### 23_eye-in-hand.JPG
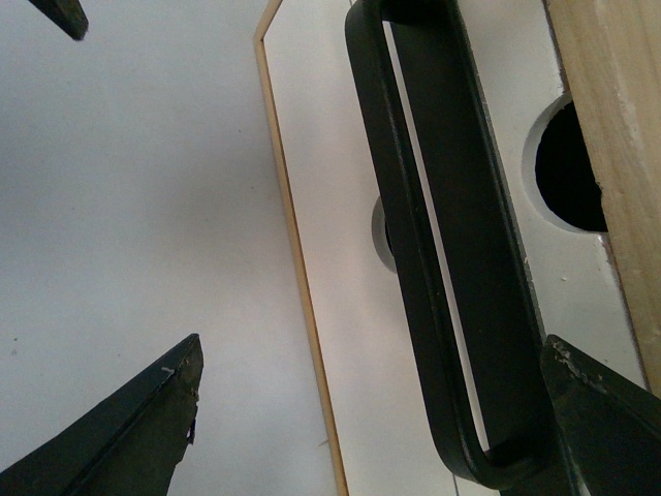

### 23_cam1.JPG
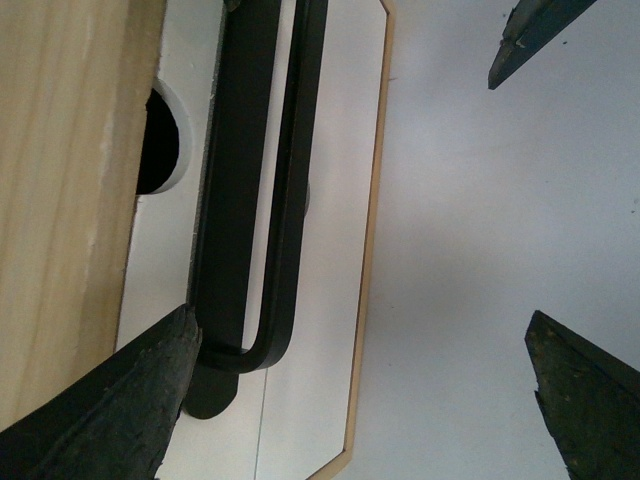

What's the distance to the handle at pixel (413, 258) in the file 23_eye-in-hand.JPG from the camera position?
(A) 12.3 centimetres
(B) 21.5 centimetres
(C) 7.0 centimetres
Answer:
A
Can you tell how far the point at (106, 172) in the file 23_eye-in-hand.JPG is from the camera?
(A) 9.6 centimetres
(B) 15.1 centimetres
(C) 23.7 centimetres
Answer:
C
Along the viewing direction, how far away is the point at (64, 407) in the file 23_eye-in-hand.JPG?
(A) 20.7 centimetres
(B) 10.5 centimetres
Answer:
A
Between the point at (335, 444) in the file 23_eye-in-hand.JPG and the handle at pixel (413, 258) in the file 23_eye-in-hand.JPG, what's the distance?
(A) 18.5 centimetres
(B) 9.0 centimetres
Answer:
A
